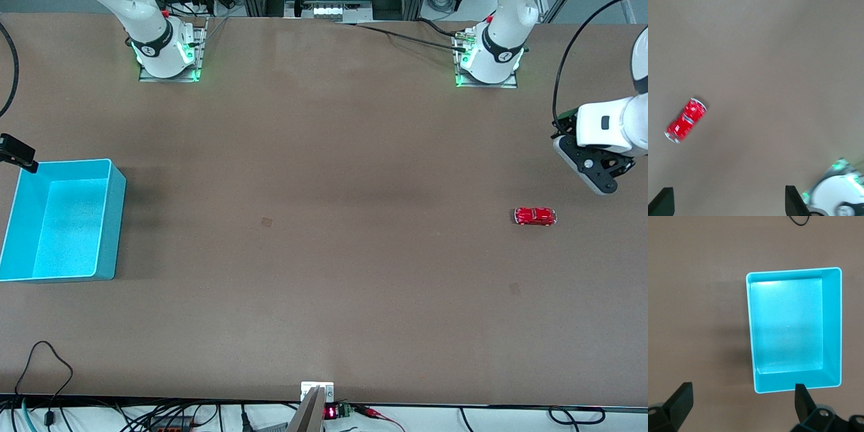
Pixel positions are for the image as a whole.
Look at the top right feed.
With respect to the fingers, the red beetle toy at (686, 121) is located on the left.
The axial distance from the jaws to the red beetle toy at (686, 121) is 26.2 centimeters.
